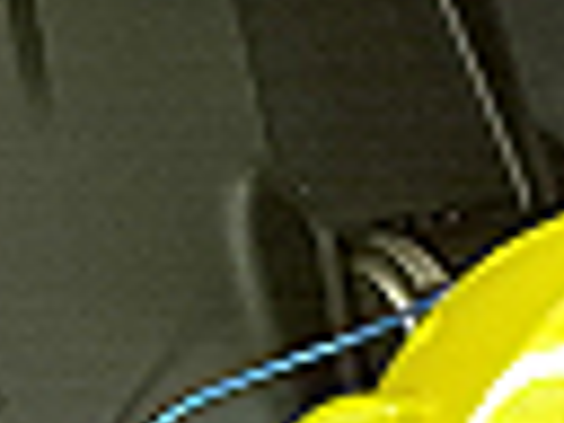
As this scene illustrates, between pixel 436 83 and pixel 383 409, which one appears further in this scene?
pixel 436 83

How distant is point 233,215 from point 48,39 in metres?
0.142

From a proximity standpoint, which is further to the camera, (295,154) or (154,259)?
(295,154)

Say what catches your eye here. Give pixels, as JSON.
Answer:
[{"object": "thin blue cable", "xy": [304, 356]}]

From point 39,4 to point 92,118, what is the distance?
7.1cm

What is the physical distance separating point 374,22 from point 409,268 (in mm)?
213

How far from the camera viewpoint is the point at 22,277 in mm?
393

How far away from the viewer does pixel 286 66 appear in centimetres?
52.1

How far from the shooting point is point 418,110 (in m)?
0.558

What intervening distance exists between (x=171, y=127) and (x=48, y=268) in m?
0.107

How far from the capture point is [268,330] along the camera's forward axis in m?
0.431

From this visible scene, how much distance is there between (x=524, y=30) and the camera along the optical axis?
57.8cm

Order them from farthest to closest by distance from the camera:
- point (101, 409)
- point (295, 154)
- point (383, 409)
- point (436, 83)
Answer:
1. point (436, 83)
2. point (295, 154)
3. point (101, 409)
4. point (383, 409)

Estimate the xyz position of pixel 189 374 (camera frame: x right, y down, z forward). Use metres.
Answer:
(-0.049, 0.085, 0.414)

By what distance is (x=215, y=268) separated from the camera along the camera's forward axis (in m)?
0.431

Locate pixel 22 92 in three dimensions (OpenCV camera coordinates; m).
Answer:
(-0.140, -0.065, 0.416)

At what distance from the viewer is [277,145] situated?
0.493m

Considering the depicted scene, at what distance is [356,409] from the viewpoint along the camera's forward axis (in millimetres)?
142
